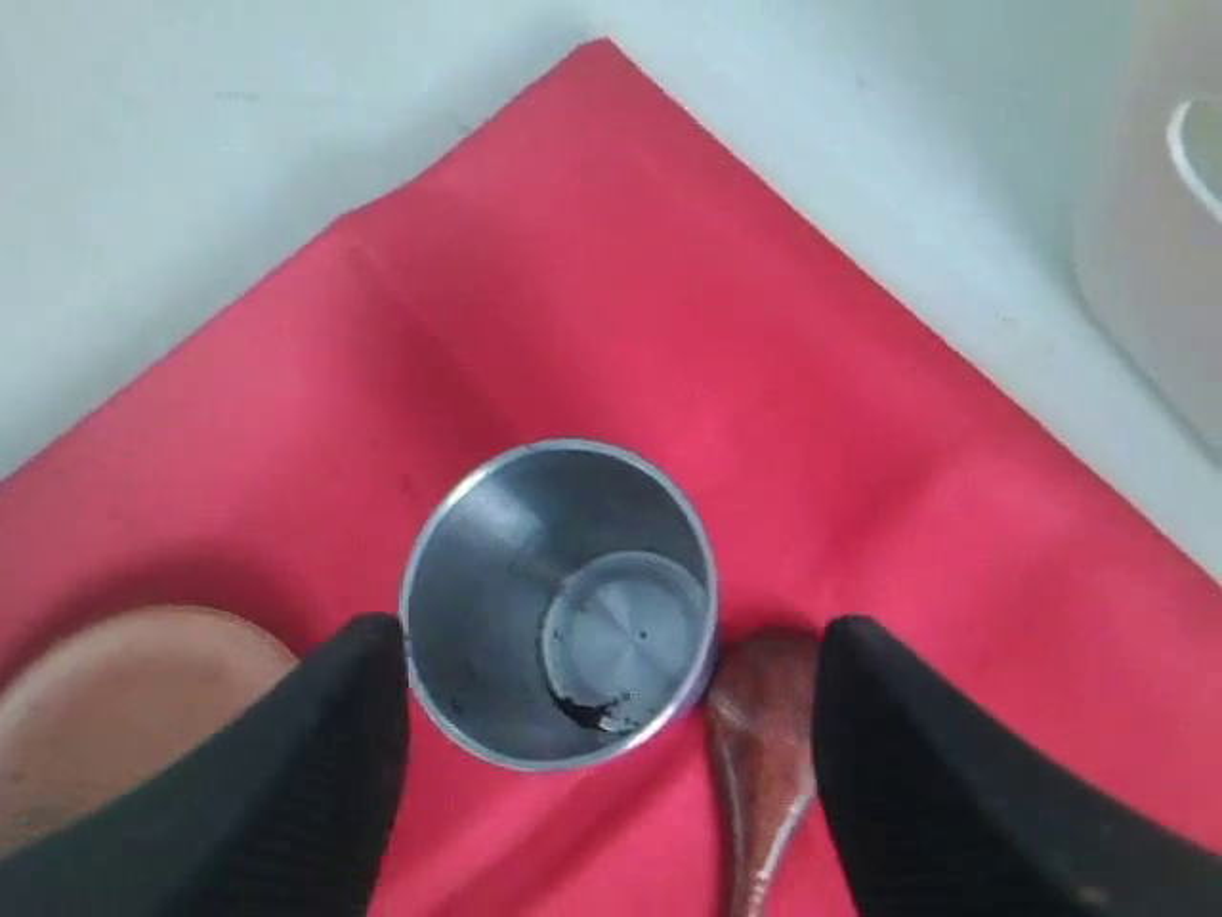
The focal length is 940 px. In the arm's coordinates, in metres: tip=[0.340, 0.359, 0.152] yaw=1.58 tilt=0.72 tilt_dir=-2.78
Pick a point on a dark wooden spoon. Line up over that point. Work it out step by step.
Dark wooden spoon: pixel (760, 696)
Going straight down, the gripper lands at: (760, 707)
Offset right in the image ≈ 0.000 m
Offset up in the image ≈ 0.003 m
Image right, in the arm's axes = (cos(yaw), sin(yaw)) = (cos(1.58), sin(1.58)) = (-0.009, 1.000)
Image up, in the arm's axes = (-sin(yaw), cos(yaw)) = (-1.000, -0.009)
Move = offset right * image right + offset up * image up = 0.000 * (-0.009, 1.000) + 0.003 * (-1.000, -0.009) = (-0.003, 0.000) m
New position = tip + move = (0.340, 0.359) + (-0.003, 0.000) = (0.337, 0.359) m
Distance to move = sqrt((-0.003)^2 + 0.000^2) = 0.003 m
Lined up already (within 0.02 m)? 0.003 < 0.02, so yes
